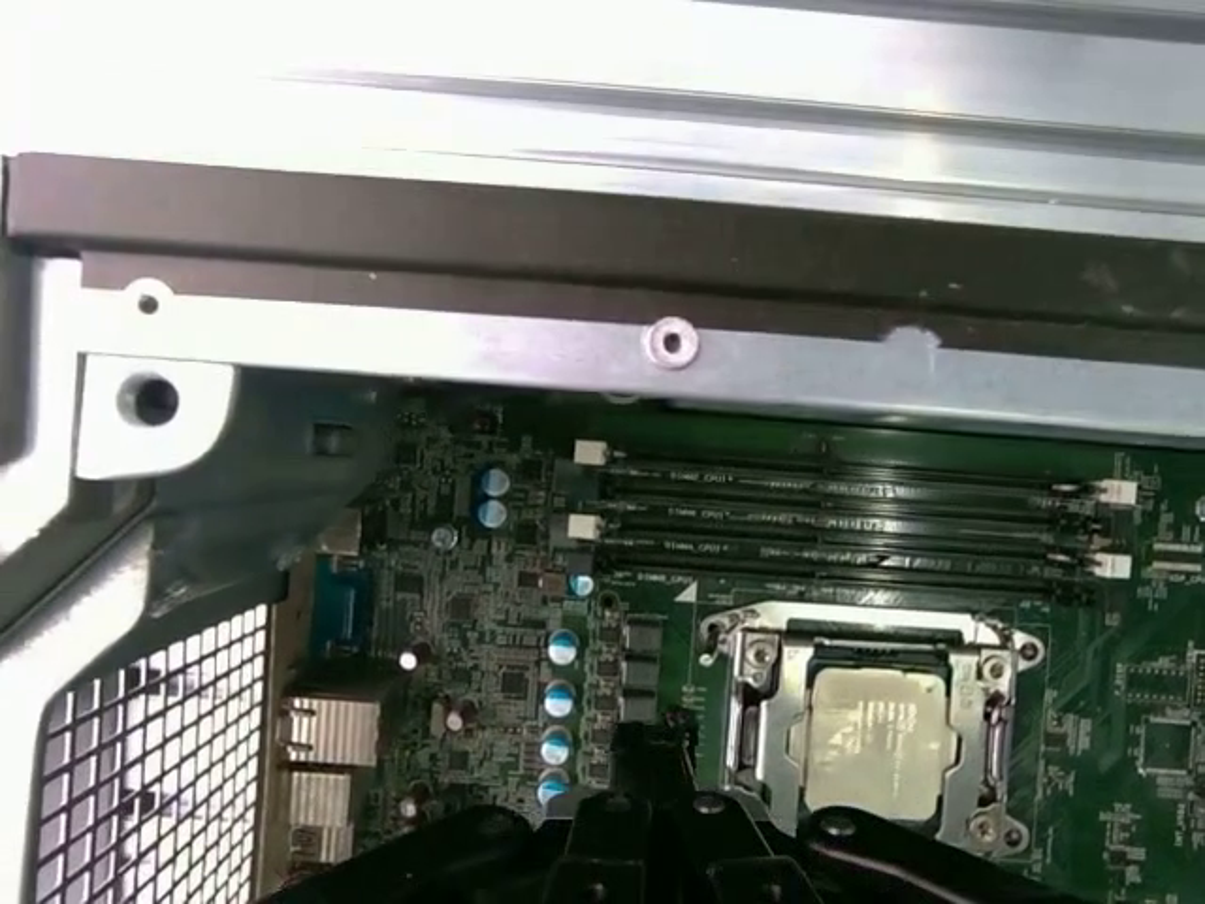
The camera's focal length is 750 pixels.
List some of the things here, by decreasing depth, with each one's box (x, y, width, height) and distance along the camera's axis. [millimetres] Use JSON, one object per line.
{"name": "green motherboard", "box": [318, 390, 887, 514], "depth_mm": 220}
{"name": "blue silver capacitor", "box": [537, 768, 33, 38], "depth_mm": 217}
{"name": "silver CPU processor", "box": [700, 601, 345, 254], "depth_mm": 215}
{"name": "blue silver capacitor", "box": [476, 499, 32, 30], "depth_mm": 214}
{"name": "blue silver capacitor", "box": [567, 574, 28, 23], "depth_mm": 214}
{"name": "blue silver capacitor", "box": [478, 467, 34, 32], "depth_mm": 214}
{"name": "blue silver capacitor", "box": [548, 629, 32, 38], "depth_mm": 214}
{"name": "blue silver capacitor", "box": [540, 727, 32, 40], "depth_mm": 213}
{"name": "blue silver capacitor", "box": [544, 680, 32, 39], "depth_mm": 213}

